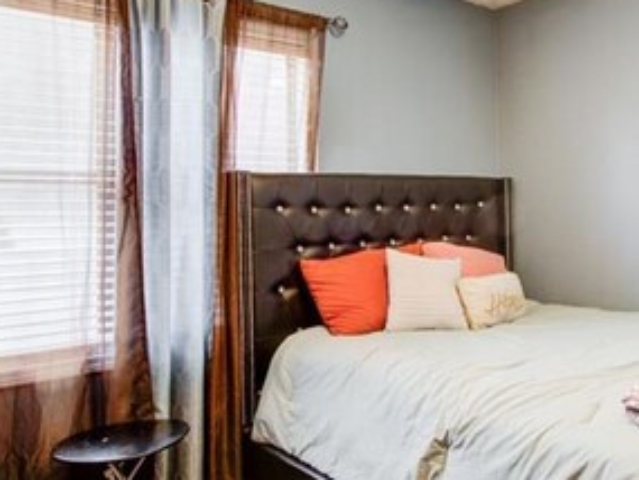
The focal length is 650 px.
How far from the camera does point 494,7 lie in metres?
3.88

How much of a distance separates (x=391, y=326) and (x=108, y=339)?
1.08m

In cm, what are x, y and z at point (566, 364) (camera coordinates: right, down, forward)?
(82, 42, 209)

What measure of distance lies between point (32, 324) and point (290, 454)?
104 centimetres

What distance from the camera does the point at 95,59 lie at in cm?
269

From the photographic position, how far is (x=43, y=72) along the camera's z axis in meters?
2.63

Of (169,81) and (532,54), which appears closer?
(169,81)

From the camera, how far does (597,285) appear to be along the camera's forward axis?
10.9 feet

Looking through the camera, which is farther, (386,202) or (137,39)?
(386,202)

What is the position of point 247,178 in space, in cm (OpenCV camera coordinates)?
(-28, -27, 290)

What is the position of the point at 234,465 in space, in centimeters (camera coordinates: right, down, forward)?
(-31, 91, 295)

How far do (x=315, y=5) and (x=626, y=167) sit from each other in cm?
179

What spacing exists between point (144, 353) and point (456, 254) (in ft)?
4.64

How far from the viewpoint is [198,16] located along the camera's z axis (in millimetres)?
2848

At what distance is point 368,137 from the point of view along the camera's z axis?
11.4 feet

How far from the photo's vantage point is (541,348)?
234 centimetres

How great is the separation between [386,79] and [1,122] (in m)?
1.79

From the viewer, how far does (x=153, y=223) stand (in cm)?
285

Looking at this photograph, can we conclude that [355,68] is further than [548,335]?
Yes

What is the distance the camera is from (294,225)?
303cm

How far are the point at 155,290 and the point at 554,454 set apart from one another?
181 cm
